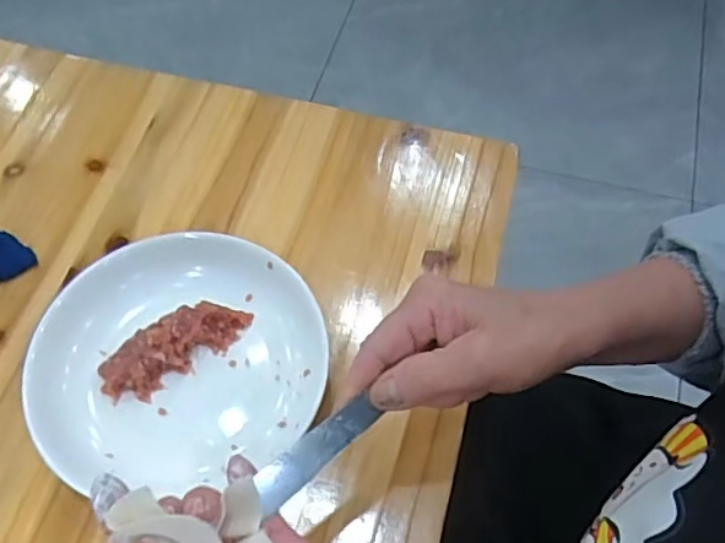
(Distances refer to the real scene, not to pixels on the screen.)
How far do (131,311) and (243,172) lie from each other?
0.14 metres

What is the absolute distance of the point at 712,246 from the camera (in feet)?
1.26

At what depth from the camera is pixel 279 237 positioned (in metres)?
0.50

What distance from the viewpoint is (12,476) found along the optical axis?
0.41m

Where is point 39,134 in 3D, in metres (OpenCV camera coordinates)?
(-0.245, -0.104, 0.545)

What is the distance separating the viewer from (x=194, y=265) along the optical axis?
0.46 metres

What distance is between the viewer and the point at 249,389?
16.96 inches

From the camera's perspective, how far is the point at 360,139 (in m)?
0.54

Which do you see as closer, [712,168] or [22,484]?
[22,484]

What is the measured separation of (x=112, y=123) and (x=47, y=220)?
0.10 meters

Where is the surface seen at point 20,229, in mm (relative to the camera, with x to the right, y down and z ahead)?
(-241, -29, 502)

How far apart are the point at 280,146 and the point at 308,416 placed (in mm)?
223

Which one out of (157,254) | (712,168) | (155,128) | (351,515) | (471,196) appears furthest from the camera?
(712,168)

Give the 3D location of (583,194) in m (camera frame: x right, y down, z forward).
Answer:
(0.425, -0.147, 1.335)

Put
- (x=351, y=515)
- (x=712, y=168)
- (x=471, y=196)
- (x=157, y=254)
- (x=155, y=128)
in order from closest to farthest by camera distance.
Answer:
1. (x=351, y=515)
2. (x=157, y=254)
3. (x=471, y=196)
4. (x=155, y=128)
5. (x=712, y=168)

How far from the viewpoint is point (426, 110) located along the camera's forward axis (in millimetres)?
1582

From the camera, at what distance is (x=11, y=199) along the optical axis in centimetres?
51.6

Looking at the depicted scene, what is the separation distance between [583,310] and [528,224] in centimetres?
94.9

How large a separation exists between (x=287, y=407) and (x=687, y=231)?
0.838ft

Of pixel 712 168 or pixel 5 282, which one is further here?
pixel 712 168

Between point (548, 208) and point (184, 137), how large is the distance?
899 mm

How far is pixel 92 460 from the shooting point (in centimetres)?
39.4
